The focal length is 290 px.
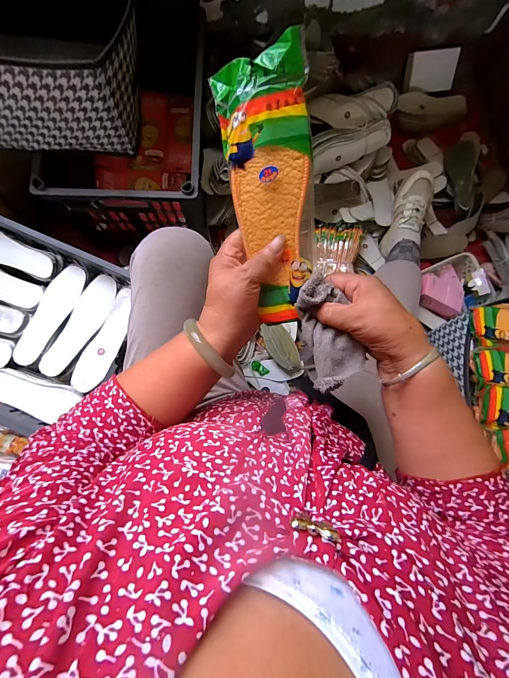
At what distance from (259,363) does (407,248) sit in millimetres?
484

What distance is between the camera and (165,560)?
0.506 feet

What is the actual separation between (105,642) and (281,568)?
9.0 cm

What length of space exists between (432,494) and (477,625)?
12.9 cm

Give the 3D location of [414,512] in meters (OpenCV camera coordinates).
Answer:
(0.121, 0.131, 0.221)

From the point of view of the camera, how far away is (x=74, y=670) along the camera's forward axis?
0.388 ft

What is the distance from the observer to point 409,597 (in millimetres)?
162

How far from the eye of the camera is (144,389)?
0.287m

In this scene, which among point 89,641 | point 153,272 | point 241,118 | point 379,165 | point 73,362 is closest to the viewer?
point 89,641

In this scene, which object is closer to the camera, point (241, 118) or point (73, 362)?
point (241, 118)

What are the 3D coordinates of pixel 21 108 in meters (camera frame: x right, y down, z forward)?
(-0.397, -0.392, 0.501)

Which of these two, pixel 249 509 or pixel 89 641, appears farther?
pixel 249 509

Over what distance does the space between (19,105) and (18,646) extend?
0.707 metres

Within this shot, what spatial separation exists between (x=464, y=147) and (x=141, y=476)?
1.157 meters

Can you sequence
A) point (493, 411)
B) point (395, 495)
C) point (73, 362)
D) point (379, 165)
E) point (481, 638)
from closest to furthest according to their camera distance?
point (481, 638), point (395, 495), point (493, 411), point (73, 362), point (379, 165)

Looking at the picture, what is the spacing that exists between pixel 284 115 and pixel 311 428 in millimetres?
283

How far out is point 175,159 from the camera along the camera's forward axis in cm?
82.8

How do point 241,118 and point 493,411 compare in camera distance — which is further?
point 493,411

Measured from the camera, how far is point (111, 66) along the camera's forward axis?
18.77 inches

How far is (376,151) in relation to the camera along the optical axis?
0.865m

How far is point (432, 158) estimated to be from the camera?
92.3cm

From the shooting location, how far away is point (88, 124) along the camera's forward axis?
1.777ft

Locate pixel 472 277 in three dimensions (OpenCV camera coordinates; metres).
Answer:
(0.601, -0.168, 0.809)
